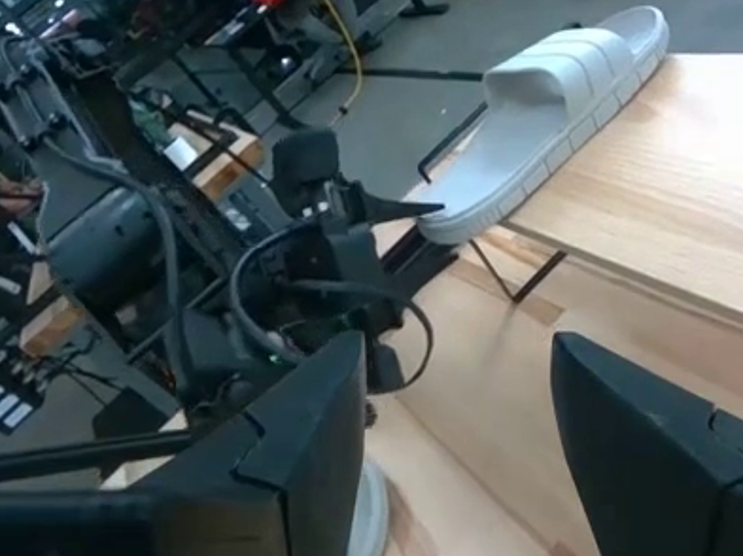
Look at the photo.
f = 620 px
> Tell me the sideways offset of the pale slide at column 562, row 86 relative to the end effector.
right by 3.7 inches
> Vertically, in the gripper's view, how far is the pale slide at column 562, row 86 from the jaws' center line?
up by 0.4 inches
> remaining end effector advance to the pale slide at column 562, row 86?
14.2 inches
